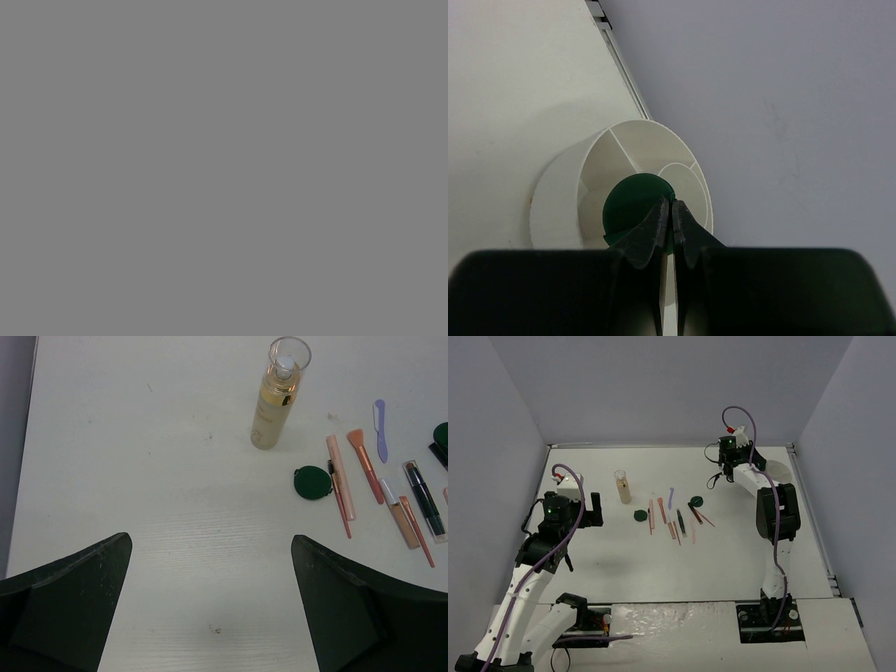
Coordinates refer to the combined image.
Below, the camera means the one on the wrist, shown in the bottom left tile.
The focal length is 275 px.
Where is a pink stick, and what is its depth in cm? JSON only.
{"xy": [340, 475], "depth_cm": 39.3}
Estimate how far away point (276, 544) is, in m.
0.375
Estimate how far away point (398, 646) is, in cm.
6.3
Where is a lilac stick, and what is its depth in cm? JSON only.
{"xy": [379, 427], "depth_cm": 41.7}
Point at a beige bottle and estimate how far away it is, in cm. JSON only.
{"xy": [277, 403], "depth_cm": 30.1}
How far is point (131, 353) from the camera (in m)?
0.457
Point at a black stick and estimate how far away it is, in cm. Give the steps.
Location: (423, 498)
Opposite edges: (408, 462), (443, 540)
Span in pixels = √((443 - 408)² + (540 - 462)²) = 85 px
Physical span ≈ 11.8 cm
Depth = focal length · physical span / span in pixels = 275 · 11.8 / 85 = 38.2 cm
